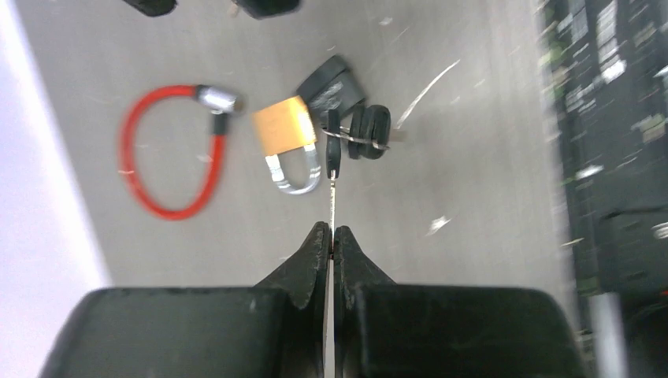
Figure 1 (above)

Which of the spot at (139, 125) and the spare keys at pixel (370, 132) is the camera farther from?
spot at (139, 125)
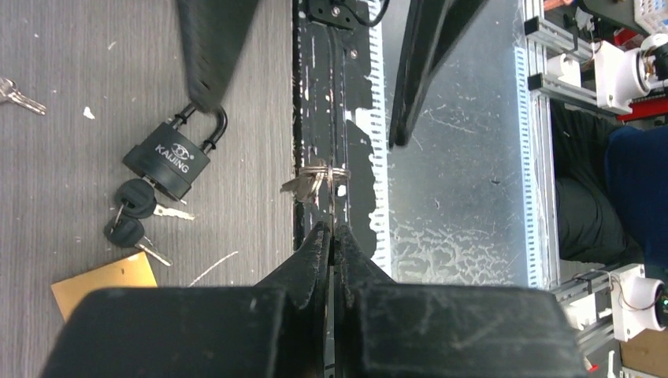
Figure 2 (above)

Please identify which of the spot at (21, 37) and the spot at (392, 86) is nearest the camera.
spot at (21, 37)
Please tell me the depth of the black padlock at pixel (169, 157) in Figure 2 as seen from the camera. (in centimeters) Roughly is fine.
29
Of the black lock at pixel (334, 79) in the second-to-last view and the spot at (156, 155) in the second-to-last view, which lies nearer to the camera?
black lock at pixel (334, 79) in the second-to-last view
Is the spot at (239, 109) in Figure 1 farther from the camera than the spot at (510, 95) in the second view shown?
No.
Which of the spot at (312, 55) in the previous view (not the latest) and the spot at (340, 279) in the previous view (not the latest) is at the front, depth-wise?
spot at (340, 279) in the previous view (not the latest)
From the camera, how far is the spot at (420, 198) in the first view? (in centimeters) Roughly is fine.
33
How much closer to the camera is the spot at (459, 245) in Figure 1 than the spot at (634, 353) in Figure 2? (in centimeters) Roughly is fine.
238
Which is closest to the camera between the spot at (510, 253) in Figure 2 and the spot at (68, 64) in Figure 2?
spot at (68, 64) in Figure 2
